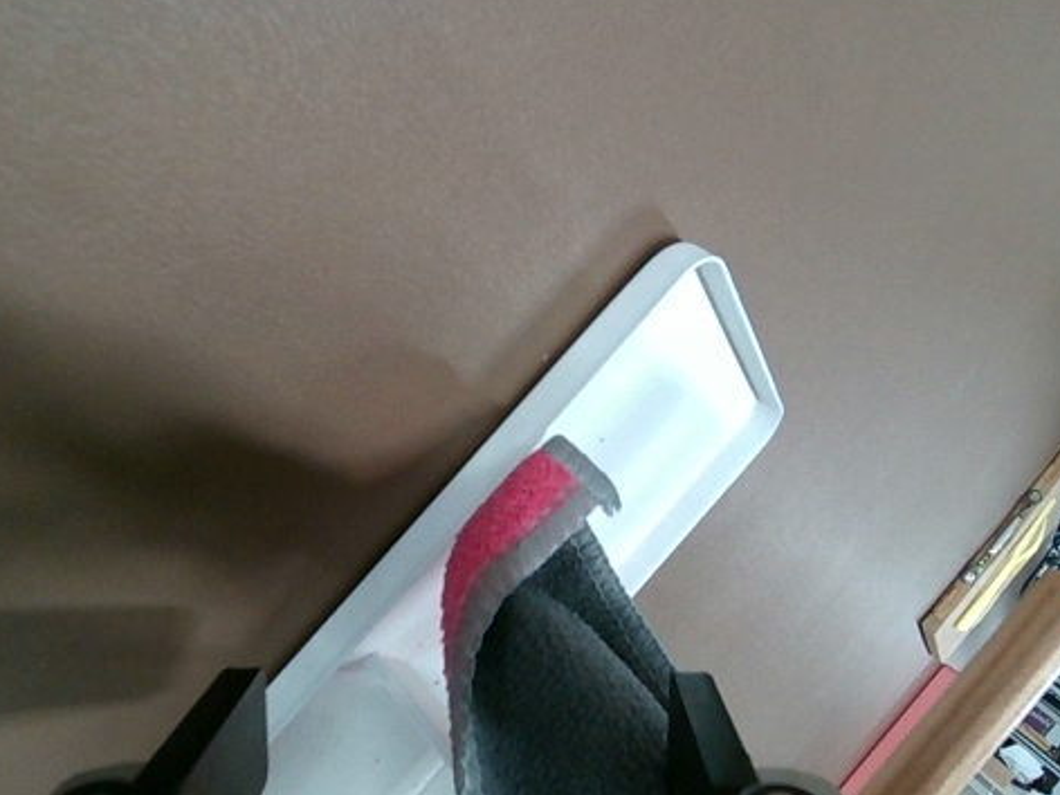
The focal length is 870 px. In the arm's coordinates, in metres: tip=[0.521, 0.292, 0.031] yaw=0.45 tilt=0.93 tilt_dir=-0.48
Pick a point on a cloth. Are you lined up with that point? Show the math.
Cloth: pixel (558, 672)
Going straight down, the gripper lands at: (383, 597)
Gap right in the image ≈ 0.010 m
Gap up in the image ≈ 0.021 m, after correcting for the viewing angle (in raw pixels, the point is below the landing spot)
Image right, in the arm's axes = (cos(yaw), sin(yaw)) = (cos(0.45), sin(0.45)) = (0.900, 0.435)
Image up, in the arm's axes = (-sin(yaw), cos(yaw)) = (-0.435, 0.900)
Move = gap right × image right + gap up × image up = 0.010 × (0.900, 0.435) + 0.021 × (-0.435, 0.900) = (0.000, 0.023) m
Goal = tip + move = (0.521, 0.292) + (0.000, 0.023) = (0.521, 0.315) m
Length of the move = √(0.000² + 0.023²) = 0.023 m
Lined up (within 0.02 m)? 0.023 ≥ 0.02, so no
